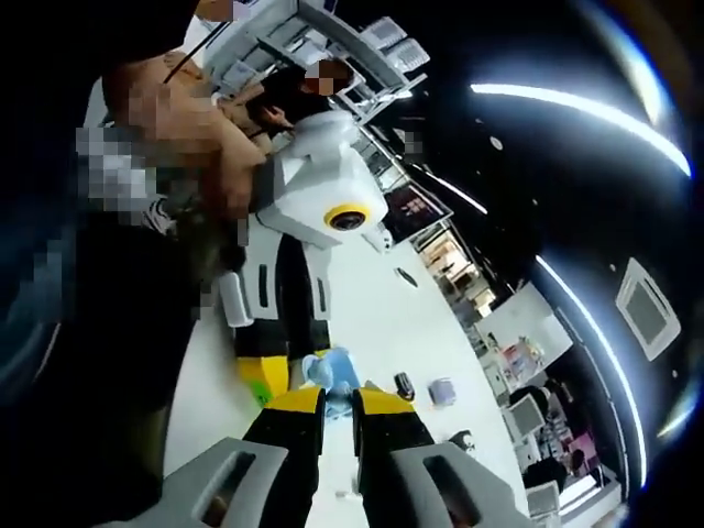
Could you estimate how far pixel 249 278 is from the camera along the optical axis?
0.123m

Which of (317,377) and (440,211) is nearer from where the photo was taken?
(317,377)

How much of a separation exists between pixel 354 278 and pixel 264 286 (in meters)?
0.272

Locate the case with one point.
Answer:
(333, 371)

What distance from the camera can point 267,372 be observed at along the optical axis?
4.64 inches

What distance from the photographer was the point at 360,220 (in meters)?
0.143

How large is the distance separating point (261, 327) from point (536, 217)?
3.992 m

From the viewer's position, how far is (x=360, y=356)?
10.08 inches

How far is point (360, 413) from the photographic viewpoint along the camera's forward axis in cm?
8.4

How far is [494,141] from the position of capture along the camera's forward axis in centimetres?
228.4

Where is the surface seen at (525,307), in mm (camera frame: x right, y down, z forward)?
(3962, 630, 3895)

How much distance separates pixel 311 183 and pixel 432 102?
4.079 meters

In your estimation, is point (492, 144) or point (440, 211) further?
point (492, 144)

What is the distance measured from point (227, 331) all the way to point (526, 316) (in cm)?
545.4

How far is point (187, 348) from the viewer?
116 mm

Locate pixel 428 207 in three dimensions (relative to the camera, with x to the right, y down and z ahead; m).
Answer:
(0.300, -0.251, 0.753)

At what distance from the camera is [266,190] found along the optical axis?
12.8 centimetres

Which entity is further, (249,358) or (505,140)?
(505,140)
